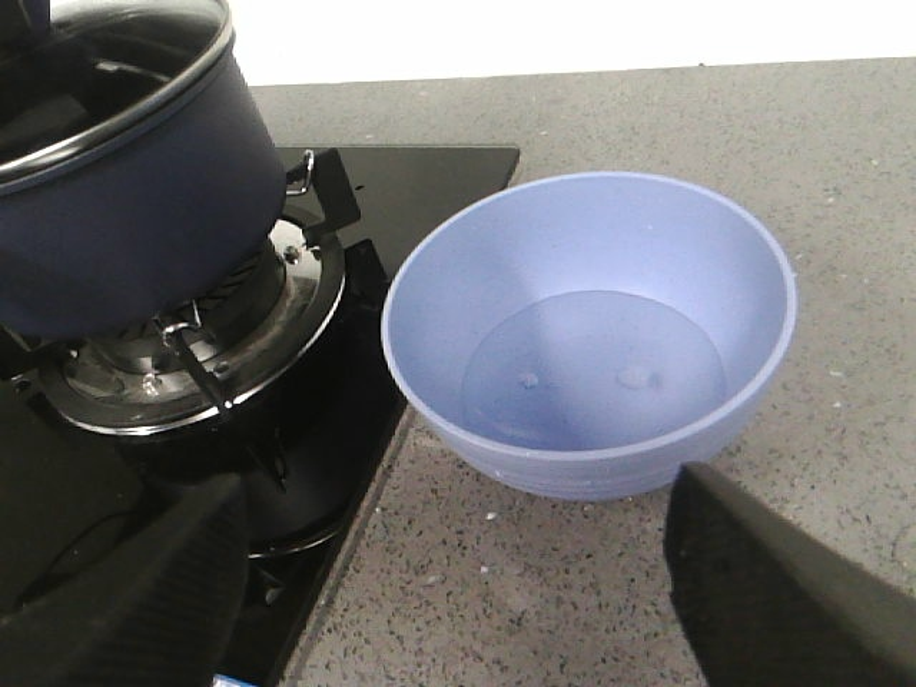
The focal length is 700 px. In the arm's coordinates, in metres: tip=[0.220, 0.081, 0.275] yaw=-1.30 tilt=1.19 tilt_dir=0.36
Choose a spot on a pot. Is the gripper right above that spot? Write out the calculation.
Pot: pixel (145, 179)
Spot straight below the gripper: below the image
Error right in the image ~ -0.126 m
Error up in the image ~ 0.180 m
Image right, in the arm's axes = (cos(yaw), sin(yaw)) = (cos(-1.30), sin(-1.30)) = (0.267, -0.964)
Image up, in the arm's axes = (-sin(yaw), cos(yaw)) = (0.964, 0.267)
Move = error right * image right + error up * image up = -0.126 * (0.267, -0.964) + 0.180 * (0.964, 0.267) = (0.140, 0.170) m
Target = tip + move = (0.220, 0.081) + (0.140, 0.170) = (0.360, 0.251) m
Length of the move = sqrt(0.140**2 + 0.170**2) = 0.220 m
Lined up (within 0.02 m)? 0.220 >= 0.02, so no
